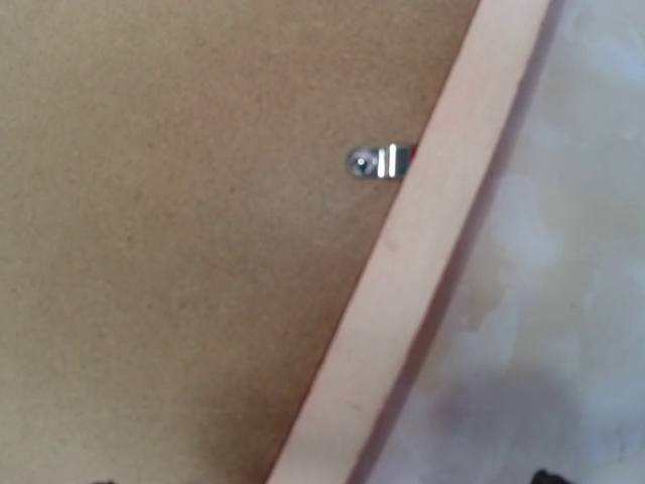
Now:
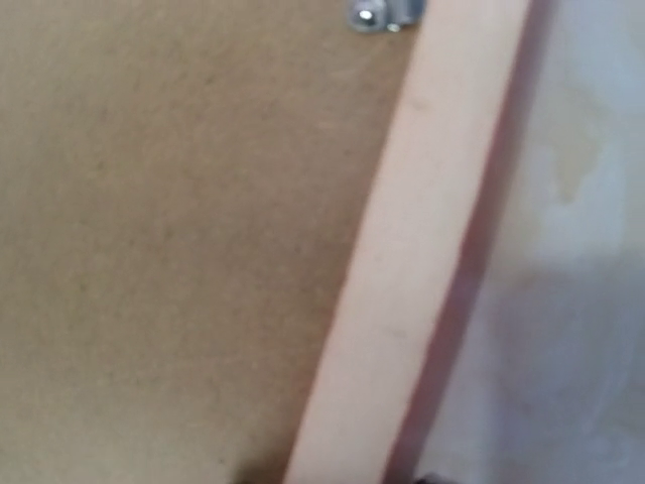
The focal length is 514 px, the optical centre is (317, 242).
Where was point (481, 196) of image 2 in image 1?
[425, 312]
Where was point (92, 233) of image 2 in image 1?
[114, 292]
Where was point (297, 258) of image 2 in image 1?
[284, 340]
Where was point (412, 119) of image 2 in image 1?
[384, 251]
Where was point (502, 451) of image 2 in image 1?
out of view
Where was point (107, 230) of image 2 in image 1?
[129, 292]
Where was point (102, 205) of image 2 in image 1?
[127, 270]
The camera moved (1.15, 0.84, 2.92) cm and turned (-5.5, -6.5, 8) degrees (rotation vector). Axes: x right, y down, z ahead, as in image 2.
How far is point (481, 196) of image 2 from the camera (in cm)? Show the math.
In image 1: (425, 312)
Lens distortion: small
With the camera's turn undone = (425, 312) rotated by (5.5, 6.5, -8) degrees = (492, 244)
Disparity in y = 244 - 196 = 48 px
Pixels from centre = 244 - 242 = 2 px
Depth = (focal length * move down - pixels from centre * move ahead) / disparity = (514 * 0.84 - 2 * 2.92) / 48 = (431.76 - 5.84) / 48 = 425.92 / 48 = 8.9 cm
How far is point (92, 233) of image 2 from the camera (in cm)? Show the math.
In image 1: (114, 292)
Lens distortion: too large to triangulate
Depth: about 10.2 cm
